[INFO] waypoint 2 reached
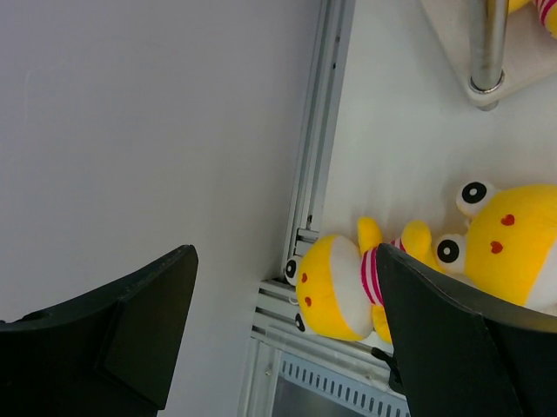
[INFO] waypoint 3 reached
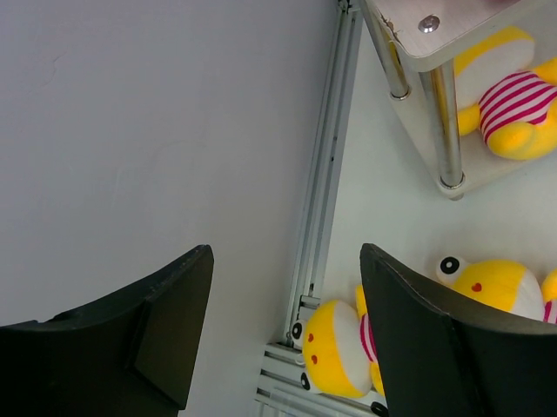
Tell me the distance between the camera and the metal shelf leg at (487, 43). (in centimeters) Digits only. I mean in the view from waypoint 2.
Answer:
25.7
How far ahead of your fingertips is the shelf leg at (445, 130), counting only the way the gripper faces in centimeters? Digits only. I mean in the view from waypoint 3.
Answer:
17.5
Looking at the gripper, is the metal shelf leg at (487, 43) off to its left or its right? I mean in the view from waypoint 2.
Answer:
right
